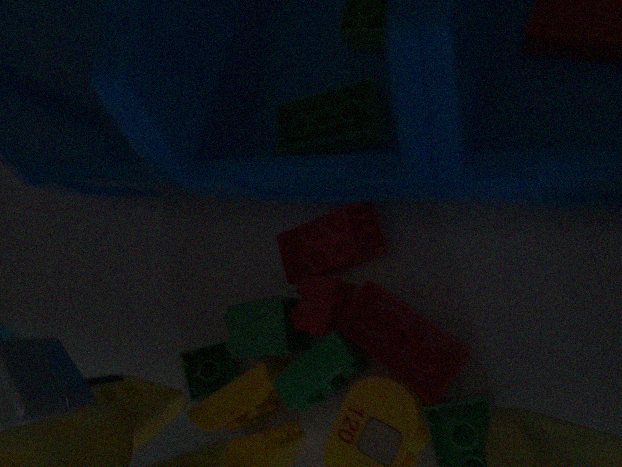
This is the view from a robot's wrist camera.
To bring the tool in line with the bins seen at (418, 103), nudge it right.
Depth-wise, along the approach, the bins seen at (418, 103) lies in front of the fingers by 11 centimetres.
